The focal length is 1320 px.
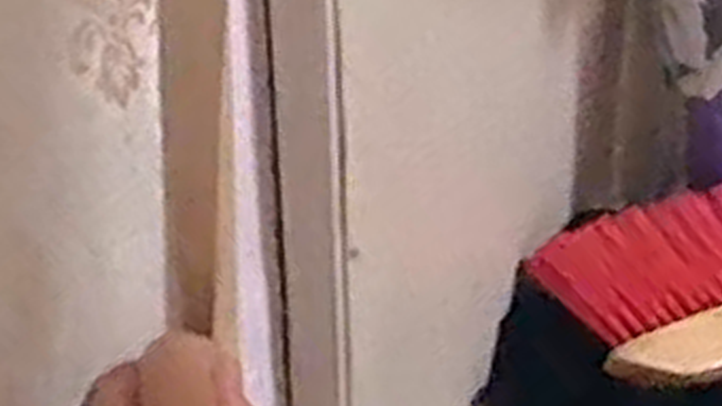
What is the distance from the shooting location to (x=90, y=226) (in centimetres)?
37.3

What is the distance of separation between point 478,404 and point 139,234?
1.045ft

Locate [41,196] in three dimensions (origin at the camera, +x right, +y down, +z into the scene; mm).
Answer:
(-84, -2, 350)

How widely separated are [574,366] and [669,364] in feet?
0.164

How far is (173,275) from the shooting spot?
402 millimetres

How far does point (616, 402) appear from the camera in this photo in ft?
2.175

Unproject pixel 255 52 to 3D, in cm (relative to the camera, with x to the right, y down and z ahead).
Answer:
(-3.5, -5.1, 44.3)

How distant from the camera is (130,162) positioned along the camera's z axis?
1.252ft

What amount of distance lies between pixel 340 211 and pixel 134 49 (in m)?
0.118

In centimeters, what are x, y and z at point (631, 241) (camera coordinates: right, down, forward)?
(14.2, 2.0, 68.6)

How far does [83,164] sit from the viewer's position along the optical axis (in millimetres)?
364

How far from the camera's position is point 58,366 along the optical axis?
1.233 ft

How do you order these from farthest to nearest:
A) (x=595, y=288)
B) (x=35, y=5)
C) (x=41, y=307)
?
(x=595, y=288)
(x=41, y=307)
(x=35, y=5)

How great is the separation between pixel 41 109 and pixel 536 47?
13.50 inches

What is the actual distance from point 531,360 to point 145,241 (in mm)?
325

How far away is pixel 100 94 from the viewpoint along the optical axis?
1.187 feet

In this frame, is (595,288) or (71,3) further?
(595,288)

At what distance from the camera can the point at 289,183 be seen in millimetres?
463

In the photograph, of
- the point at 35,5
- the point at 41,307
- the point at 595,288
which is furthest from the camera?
the point at 595,288

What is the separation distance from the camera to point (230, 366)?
1.347 feet

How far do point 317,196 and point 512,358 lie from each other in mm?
246

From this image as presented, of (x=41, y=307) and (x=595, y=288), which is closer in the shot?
(x=41, y=307)
